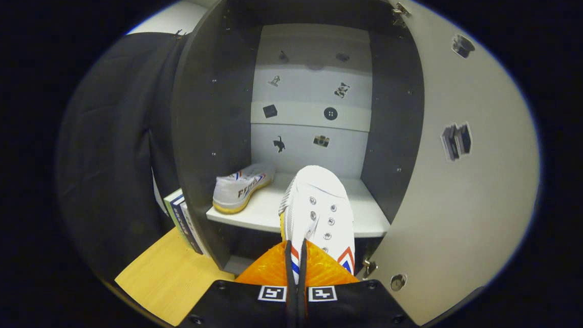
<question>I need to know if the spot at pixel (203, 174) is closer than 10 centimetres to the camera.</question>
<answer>no</answer>
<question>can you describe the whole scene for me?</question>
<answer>a gripper with orange fingers is holding a white sneaker at an open cabinet with dark inner sides, and another white sneaker sits on the shelf inside. small dark pictures or stickers dot the back of the cabinet and the open door on the right. on the left there's dark fabric, a few books or folders and a light wood surface.</answer>
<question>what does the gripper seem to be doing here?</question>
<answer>it seems to be putting a shoe into the cabinet or taking one out.</answer>
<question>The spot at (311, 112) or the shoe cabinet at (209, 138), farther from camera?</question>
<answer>Of the spot at (311, 112) and the shoe cabinet at (209, 138), the more distant from the viewpoint is the spot at (311, 112).</answer>
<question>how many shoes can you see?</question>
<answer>there are two shoes in view.</answer>
